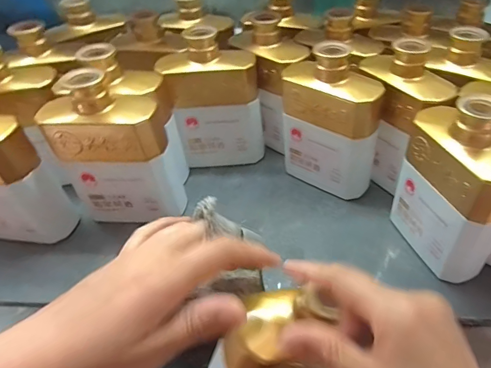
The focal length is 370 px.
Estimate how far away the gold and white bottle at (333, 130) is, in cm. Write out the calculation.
Endpoints: (341, 42), (316, 188)
Real span: about 17.1 cm
Span in the image = sqrt((341 - 316)^2 + (188 - 42)^2) = 148 px
Depth = focal length * real span / span in the image = 370 * 17.1 / 148 = 42.8 cm
